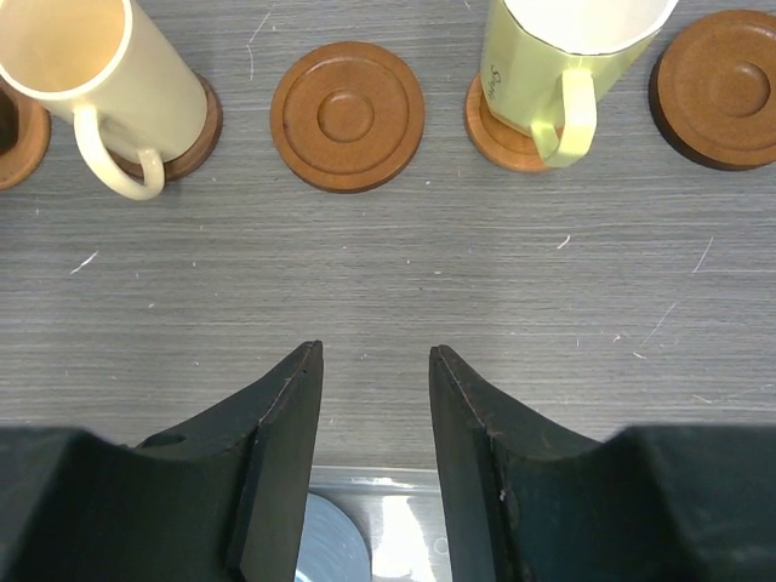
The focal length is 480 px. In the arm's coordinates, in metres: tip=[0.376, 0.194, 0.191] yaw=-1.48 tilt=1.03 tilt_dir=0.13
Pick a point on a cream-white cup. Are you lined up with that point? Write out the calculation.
Cream-white cup: pixel (146, 115)
Spot straight below the gripper: (398, 363)
Offset right in the image ≈ -0.148 m
Offset up in the image ≈ 0.148 m
Image right, in the arm's axes = (cos(yaw), sin(yaw)) = (cos(-1.48), sin(-1.48)) = (0.091, -0.996)
Image up, in the arm's axes = (-sin(yaw), cos(yaw)) = (0.996, 0.091)
Move = offset right × image right + offset up × image up = -0.148 × (0.091, -0.996) + 0.148 × (0.996, 0.091) = (0.134, 0.161) m
Goal = tip + move = (0.376, 0.194) + (0.134, 0.161) = (0.510, 0.355) m
Length of the move = √(0.134² + 0.161²) = 0.209 m
Lined up (within 0.02 m)? 0.209 ≥ 0.02, so no
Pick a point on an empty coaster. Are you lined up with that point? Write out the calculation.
Empty coaster: pixel (348, 114)
Spot straight below the gripper: (398, 363)
Offset right in the image ≈ -0.032 m
Offset up in the image ≈ 0.175 m
Image right, in the arm's axes = (cos(yaw), sin(yaw)) = (cos(-1.48), sin(-1.48)) = (0.091, -0.996)
Image up, in the arm's axes = (-sin(yaw), cos(yaw)) = (0.996, 0.091)
Move = offset right × image right + offset up × image up = -0.032 × (0.091, -0.996) + 0.175 × (0.996, 0.091) = (0.171, 0.048) m
Goal = tip + move = (0.376, 0.194) + (0.171, 0.048) = (0.547, 0.242) m
Length of the move = √(0.171² + 0.048²) = 0.178 m
Lined up (within 0.02 m)? 0.178 ≥ 0.02, so no
